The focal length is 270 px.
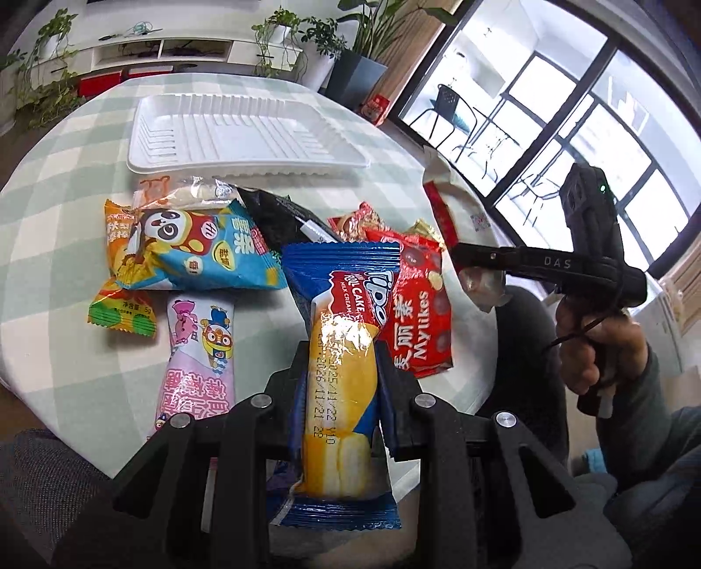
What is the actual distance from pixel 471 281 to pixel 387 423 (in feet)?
0.529

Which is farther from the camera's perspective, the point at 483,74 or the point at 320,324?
the point at 483,74

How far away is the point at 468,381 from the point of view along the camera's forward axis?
21.0 cm

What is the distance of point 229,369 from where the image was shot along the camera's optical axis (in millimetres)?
135

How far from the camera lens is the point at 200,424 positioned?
65mm

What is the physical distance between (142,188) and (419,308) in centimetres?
23.0

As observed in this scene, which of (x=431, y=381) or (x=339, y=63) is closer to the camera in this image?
(x=431, y=381)

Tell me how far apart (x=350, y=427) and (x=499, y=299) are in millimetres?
174

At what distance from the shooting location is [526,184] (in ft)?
7.785

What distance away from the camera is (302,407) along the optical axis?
0.254 feet

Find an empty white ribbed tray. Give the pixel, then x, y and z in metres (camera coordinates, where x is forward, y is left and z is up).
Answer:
(245, 131), at (0.293, 0.124, 0.194)

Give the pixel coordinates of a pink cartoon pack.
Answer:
(199, 355)

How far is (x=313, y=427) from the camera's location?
2.98 inches

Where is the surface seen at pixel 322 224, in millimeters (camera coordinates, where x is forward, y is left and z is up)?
(193, 15, 43)

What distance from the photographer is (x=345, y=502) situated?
0.213ft

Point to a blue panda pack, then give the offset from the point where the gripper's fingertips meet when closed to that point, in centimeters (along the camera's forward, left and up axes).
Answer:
(205, 254), offset (0.7, 7.6, 5.1)

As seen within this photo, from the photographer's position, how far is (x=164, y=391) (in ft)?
0.359

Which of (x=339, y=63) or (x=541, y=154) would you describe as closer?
(x=541, y=154)

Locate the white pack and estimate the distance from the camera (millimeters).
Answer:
[442,197], 208 millimeters

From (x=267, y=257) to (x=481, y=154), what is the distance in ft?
10.643

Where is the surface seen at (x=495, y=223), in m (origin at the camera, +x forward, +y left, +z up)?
(2.181, -1.413, 0.562)
